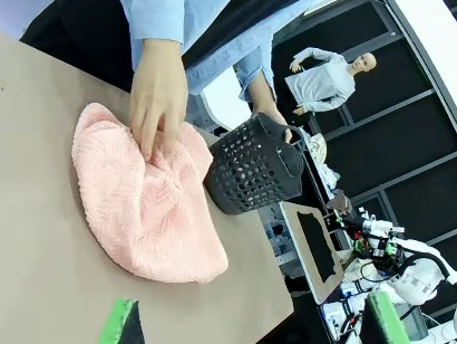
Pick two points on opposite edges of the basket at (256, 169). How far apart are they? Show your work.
True span ≈ 20.3 cm
Edges: (241, 125), (265, 204)
Apparent span = √((265 − 241)² + (204 − 125)²) = 83 px
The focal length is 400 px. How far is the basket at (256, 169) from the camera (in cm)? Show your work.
Distance = focal length × true span / apparent span = 400 × 20.3 / 83 = 97.8 cm
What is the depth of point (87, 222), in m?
0.550
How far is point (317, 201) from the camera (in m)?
4.752
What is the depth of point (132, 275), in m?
0.596
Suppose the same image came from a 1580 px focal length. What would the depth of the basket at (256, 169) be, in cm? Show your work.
Distance = focal length × true span / apparent span = 1580 × 20.3 / 83 = 386.4 cm
